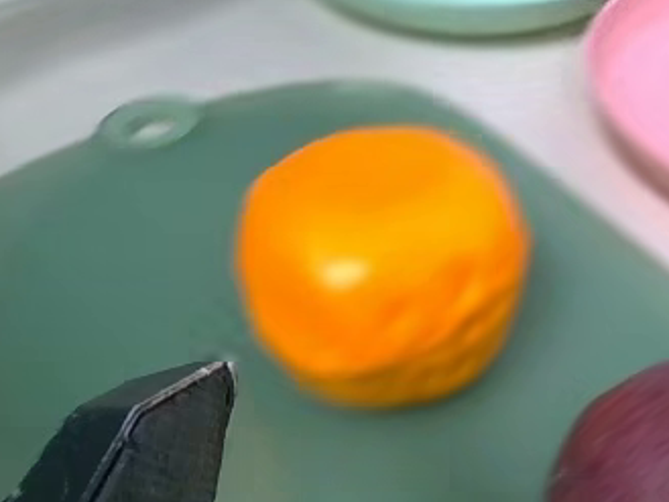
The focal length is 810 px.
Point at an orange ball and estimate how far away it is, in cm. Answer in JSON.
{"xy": [383, 242], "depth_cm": 17.9}
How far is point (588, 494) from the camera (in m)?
0.163
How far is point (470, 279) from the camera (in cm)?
18.8
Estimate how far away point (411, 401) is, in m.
0.205
